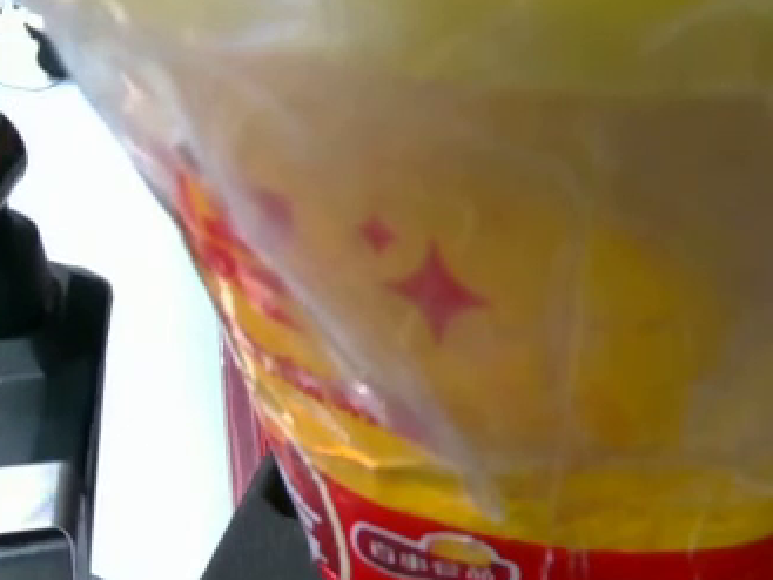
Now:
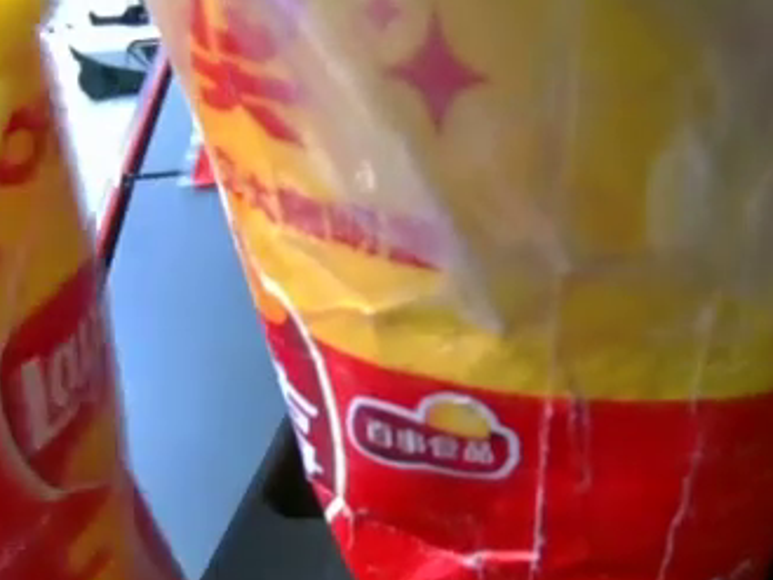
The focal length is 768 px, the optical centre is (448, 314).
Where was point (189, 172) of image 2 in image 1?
hidden
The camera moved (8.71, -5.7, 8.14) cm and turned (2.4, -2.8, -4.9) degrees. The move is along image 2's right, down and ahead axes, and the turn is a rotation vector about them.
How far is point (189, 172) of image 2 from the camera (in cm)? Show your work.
In image 1: hidden, so can't triangulate
Depth by eye: about 48.6 cm
